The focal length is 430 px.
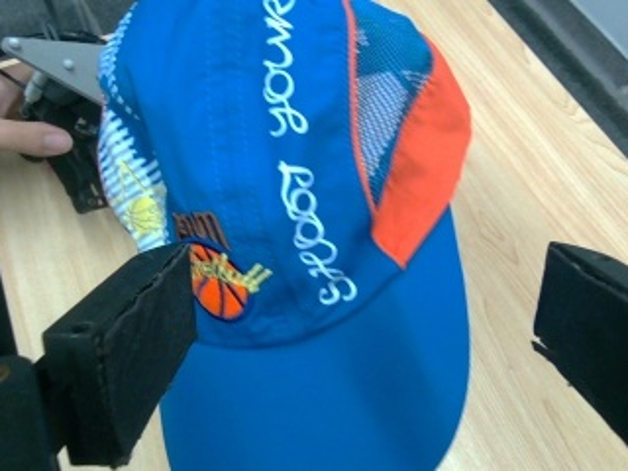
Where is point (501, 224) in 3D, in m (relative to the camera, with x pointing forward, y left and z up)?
(0.401, -0.179, 0.010)

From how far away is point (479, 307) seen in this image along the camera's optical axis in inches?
14.44

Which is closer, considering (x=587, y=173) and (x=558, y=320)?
(x=558, y=320)

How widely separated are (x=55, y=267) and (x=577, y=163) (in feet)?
1.67

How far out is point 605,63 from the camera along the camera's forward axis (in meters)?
1.30

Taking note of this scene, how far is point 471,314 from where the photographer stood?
0.36 m

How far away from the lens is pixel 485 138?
1.451 ft

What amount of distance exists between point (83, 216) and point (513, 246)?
39.1 cm

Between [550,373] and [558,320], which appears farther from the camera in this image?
[550,373]

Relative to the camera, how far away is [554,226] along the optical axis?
40.3cm

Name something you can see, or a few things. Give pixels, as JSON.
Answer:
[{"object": "cap", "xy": [307, 197]}]

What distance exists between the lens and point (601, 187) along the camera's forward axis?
1.397 feet

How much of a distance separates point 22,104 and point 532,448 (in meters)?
0.46

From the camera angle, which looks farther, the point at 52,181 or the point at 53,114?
the point at 52,181

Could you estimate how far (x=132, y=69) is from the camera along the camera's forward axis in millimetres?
159

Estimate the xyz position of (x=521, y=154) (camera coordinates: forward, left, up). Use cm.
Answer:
(43.7, -21.7, 8.5)

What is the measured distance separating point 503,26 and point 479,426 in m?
0.46

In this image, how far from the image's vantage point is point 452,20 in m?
0.51
